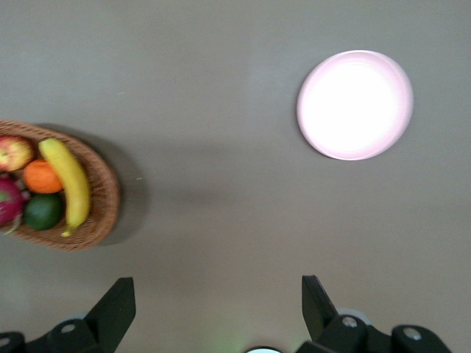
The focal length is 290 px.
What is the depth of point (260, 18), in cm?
52.0
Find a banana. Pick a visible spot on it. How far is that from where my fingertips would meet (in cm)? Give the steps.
Where the fingertips would meet: at (218, 281), depth ≈ 16.4 cm
Banana: at (54, 151), depth ≈ 51.9 cm
Forward = object depth - fingertip depth = 51.9 - 16.4 = 35.5 cm
Right of the fingertips ≈ -32.5 cm
Down from the fingertips ≈ -10.9 cm
Total distance = √(forward² + right² + down²) = √(35.5² + (-32.5)² + (-10.9)²) = 49.3 cm
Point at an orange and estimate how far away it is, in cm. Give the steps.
Position in the image: (40, 176)
Opposite edges: (32, 161), (48, 192)
Size in pixels = √((48 - 32)² + (192 - 161)²) = 35 px
Actual size ≈ 6.6 cm
Depth = focal length × actual size / size in pixels = 290 × 6.6 / 35 = 54.7 cm
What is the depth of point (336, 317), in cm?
11.0
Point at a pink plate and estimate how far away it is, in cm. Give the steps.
Position in the image: (355, 99)
Opposite edges: (297, 105), (412, 105)
Size in pixels = 412 - 297 = 115 px
Actual size ≈ 20.8 cm
Depth = focal length × actual size / size in pixels = 290 × 20.8 / 115 = 52.5 cm
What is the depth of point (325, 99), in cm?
53.5
